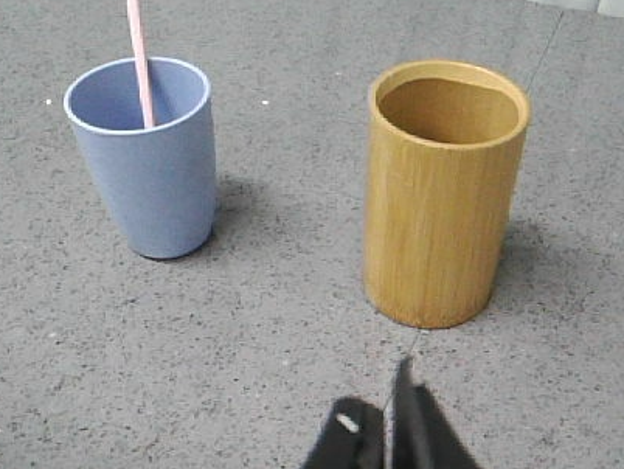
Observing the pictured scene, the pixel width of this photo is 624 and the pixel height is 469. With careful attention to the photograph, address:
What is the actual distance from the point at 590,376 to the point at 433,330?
0.296 feet

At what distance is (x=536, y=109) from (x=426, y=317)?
0.852 feet

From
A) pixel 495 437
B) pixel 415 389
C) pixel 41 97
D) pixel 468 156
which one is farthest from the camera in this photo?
pixel 41 97

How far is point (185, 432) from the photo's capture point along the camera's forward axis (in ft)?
1.300

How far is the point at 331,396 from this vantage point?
0.409m

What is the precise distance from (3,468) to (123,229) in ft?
0.504

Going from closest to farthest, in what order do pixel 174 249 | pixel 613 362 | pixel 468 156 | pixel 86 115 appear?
pixel 468 156, pixel 613 362, pixel 86 115, pixel 174 249

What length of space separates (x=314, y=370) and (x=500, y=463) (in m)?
0.111

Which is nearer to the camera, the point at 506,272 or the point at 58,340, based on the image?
the point at 58,340

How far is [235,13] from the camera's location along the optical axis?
2.430ft

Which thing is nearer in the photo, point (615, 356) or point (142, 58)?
point (615, 356)

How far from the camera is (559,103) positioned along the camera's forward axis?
24.25 inches

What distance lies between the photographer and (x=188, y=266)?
0.485 metres

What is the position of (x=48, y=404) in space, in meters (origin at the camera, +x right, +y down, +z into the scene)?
(-0.137, 0.089, 0.413)

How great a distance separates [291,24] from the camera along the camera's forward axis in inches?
28.49

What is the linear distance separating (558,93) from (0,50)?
47.9 centimetres

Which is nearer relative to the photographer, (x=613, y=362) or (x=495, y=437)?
(x=495, y=437)

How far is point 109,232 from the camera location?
1.682 ft

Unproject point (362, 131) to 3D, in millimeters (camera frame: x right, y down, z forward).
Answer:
(39, -80, 593)

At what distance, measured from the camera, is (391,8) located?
2.436 ft

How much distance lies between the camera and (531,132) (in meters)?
0.587

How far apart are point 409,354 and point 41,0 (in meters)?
0.542

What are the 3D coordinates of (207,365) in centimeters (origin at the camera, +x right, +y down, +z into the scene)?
(-5.7, 7.2, 42.7)
